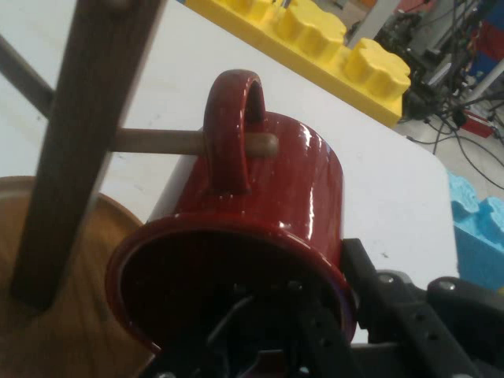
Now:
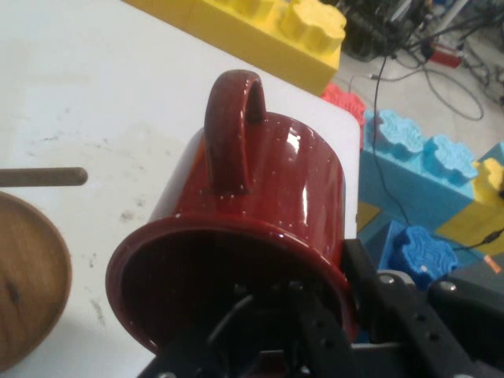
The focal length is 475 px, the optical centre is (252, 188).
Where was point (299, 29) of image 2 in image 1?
[364, 73]
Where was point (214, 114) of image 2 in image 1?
moved
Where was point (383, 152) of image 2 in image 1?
hidden
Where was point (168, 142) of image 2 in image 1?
hidden
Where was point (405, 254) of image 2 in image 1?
hidden
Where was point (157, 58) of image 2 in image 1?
hidden
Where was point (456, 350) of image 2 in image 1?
on the gripper
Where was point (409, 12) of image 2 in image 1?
[446, 79]
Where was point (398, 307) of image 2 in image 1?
on the gripper
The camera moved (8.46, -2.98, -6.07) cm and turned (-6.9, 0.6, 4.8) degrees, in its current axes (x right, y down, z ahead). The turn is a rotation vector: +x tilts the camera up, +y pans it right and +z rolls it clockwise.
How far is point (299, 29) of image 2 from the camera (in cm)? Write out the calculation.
Same point in image 1: (364, 73)
Lens distortion: small
Corrected for the turn = (364, 73) rotated by (6.9, -0.6, -4.8) degrees = (350, 1)
Shift in x = 350 - 299 = 51 px
Pixels from centre = 350 - 252 = 98 px
Depth = (focal length * move right - pixels from centre * move ahead) / shift = (475 * 8.46 - 98 * (-6.07)) / 51 = (4018.5 - (-594.86)) / 51 = 4613.36 / 51 = 90.5 cm
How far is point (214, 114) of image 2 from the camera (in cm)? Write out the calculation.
Same point in image 1: it moved, so can't triangulate
Estimated depth ≈ 13.6 cm
